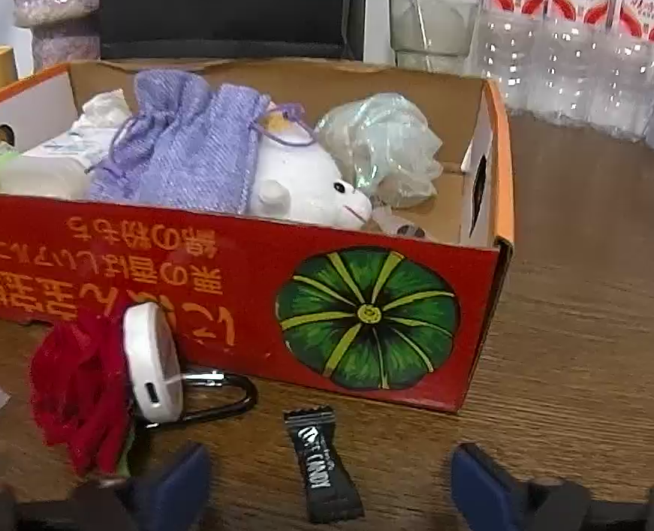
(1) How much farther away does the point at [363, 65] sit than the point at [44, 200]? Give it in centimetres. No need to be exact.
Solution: 17 centimetres.
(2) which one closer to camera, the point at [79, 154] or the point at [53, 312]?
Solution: The point at [53, 312].
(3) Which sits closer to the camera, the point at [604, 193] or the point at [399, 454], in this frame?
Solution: The point at [399, 454].
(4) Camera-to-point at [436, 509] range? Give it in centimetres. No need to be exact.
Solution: 16 centimetres.
